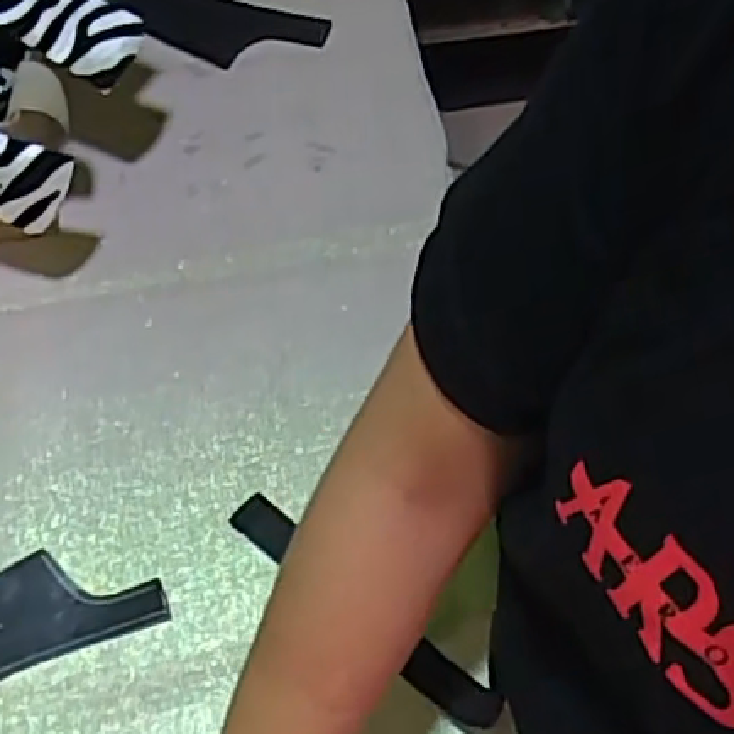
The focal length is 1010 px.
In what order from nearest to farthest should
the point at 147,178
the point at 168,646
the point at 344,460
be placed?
the point at 344,460, the point at 168,646, the point at 147,178

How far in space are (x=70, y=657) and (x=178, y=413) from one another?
155 millimetres

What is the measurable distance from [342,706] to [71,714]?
22.1cm

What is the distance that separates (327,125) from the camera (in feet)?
2.404

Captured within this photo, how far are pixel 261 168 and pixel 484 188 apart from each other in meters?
0.389

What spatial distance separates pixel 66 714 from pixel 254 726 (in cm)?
18.4

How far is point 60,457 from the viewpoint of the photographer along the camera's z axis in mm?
618

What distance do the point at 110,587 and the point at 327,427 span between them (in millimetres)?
157

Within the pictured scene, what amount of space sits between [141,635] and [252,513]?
0.092 metres

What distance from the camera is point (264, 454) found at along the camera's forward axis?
62.2cm

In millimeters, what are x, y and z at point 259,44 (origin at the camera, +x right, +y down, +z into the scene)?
(-80, -241, 756)

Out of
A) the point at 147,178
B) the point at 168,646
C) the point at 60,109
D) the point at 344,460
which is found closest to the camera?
the point at 344,460

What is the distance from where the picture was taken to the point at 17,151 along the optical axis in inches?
23.07

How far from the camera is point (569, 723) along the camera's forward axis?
0.352 metres

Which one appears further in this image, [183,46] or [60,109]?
[183,46]

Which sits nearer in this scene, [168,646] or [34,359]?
[168,646]

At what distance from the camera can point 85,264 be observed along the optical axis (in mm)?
675

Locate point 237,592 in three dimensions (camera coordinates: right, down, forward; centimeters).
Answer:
(-7.4, 13.0, 58.6)

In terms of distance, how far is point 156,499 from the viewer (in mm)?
609

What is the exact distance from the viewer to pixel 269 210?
70.3 centimetres

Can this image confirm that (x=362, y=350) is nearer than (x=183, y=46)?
Yes

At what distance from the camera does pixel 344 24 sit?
767mm

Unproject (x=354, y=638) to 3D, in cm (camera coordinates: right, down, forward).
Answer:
(-0.5, 10.6, 39.3)
